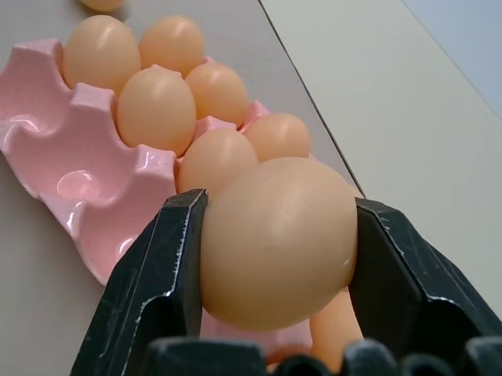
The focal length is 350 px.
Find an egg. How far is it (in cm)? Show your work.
Pixel: (280, 226)
Opposite edges: (278, 158), (278, 328)
Size in pixels = 328 - 158 = 170 px
Physical size ≈ 4.0 cm
Distance from the camera = focal length · physical size / size in pixels = 350 · 4.0 / 170 = 8.2 cm
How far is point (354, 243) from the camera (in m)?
0.083
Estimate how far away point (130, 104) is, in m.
0.163
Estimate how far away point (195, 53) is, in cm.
21.3
